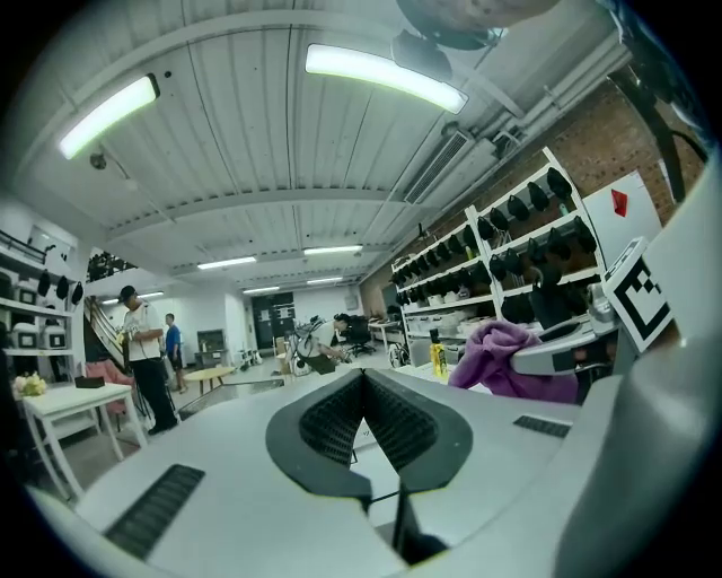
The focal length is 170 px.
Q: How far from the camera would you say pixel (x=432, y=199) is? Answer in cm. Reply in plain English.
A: The camera is separated from pixel (x=432, y=199) by 242.2cm.
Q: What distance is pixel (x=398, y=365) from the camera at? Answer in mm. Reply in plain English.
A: From the lens, pixel (x=398, y=365) is about 2991mm away.
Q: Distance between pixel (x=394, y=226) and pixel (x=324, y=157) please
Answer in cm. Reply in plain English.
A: The distance of pixel (x=394, y=226) from pixel (x=324, y=157) is about 243.2cm.
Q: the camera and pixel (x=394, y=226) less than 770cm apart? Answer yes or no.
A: yes
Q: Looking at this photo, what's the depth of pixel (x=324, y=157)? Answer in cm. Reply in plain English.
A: Pixel (x=324, y=157) has a depth from the camera of 175.2cm.
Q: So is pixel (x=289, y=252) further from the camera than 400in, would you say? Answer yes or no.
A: no
